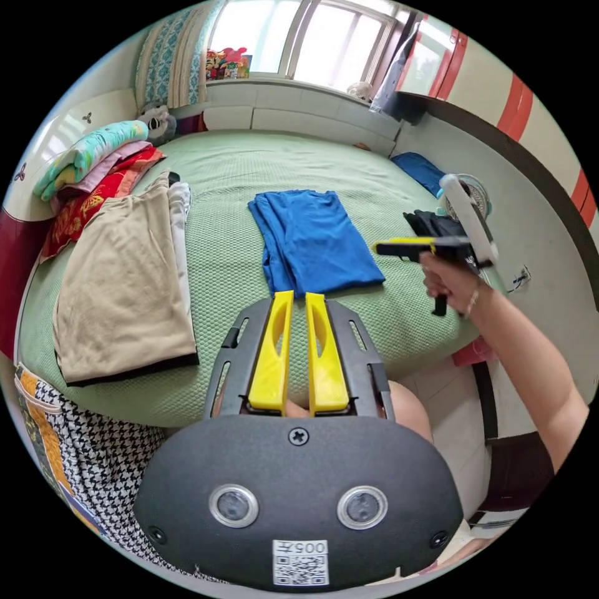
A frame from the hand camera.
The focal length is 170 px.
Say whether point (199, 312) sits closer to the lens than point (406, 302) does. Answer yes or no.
Yes.
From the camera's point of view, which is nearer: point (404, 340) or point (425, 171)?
point (404, 340)
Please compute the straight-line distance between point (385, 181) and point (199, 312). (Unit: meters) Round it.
1.18
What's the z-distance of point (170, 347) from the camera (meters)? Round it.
0.25
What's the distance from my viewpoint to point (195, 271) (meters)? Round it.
0.36
